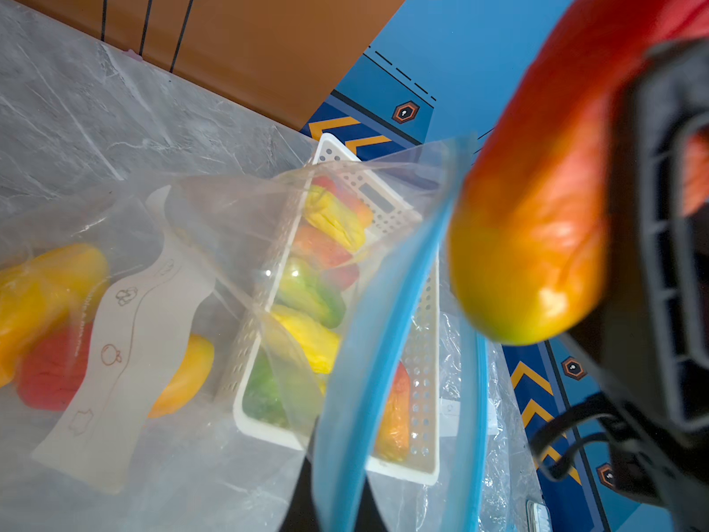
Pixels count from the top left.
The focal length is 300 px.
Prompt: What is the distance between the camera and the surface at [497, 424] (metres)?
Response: 0.552 m

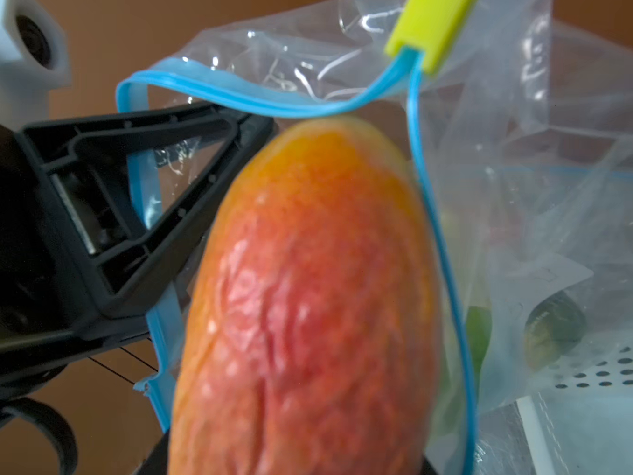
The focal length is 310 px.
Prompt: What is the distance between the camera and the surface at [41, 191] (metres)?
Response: 0.091 m

